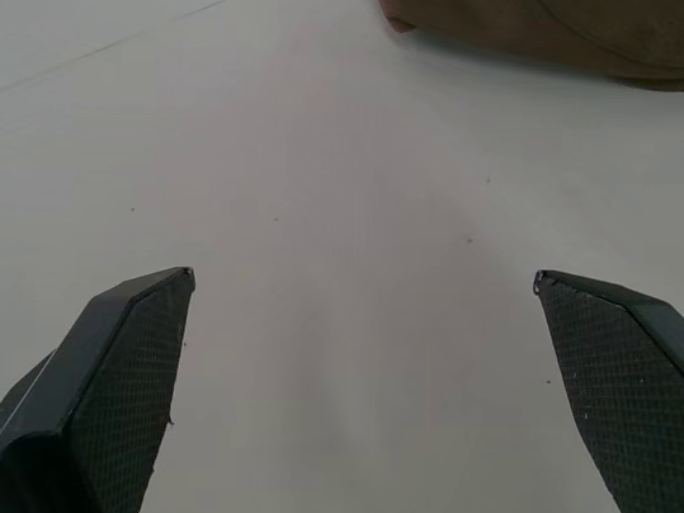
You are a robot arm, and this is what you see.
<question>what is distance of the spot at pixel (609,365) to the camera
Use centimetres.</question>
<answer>8.0 centimetres</answer>
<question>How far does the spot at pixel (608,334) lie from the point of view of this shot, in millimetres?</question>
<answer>81 millimetres</answer>
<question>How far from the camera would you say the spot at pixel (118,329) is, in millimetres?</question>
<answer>67 millimetres</answer>
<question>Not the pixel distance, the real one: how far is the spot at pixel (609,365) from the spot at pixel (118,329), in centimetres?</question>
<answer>7.4 centimetres</answer>
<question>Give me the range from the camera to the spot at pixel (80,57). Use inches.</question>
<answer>11.9 inches</answer>
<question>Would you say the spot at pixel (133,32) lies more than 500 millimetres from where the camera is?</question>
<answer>no</answer>
